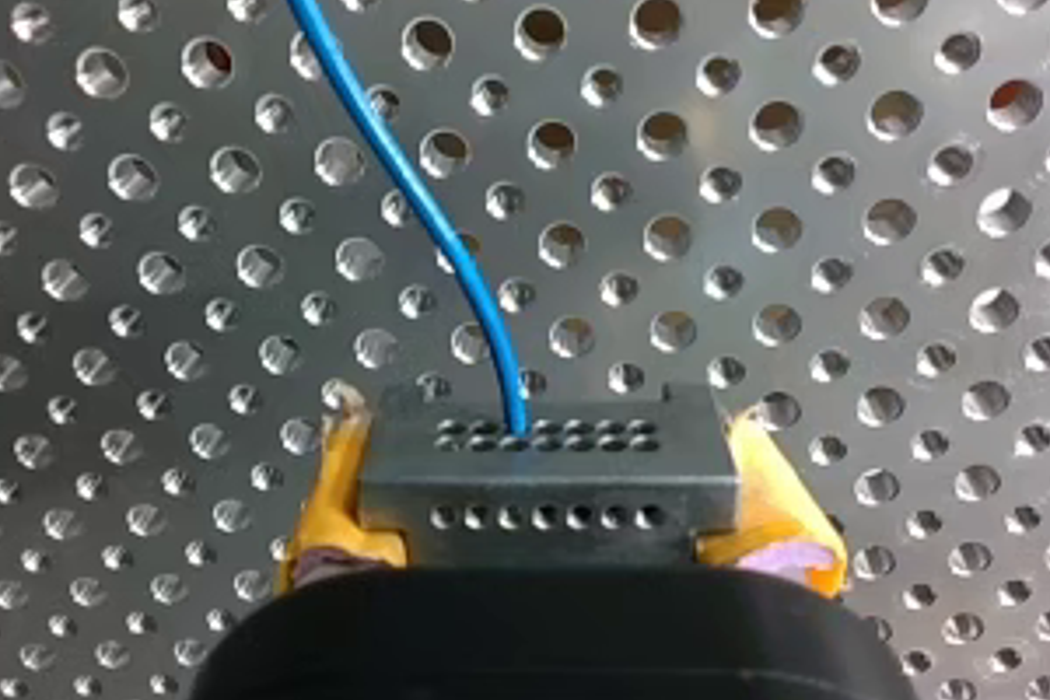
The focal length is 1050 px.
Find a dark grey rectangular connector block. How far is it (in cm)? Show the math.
Pixel: (600, 491)
Edges: (362, 476), (733, 476)
Size in the image = 733 - 362 = 371 px
True size ≈ 4.2 cm
Depth = focal length * true size / size in the image = 1050 * 4.2 / 371 = 11.9 cm
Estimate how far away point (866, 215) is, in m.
0.195
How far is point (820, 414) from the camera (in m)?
0.215
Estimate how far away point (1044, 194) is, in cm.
19.1
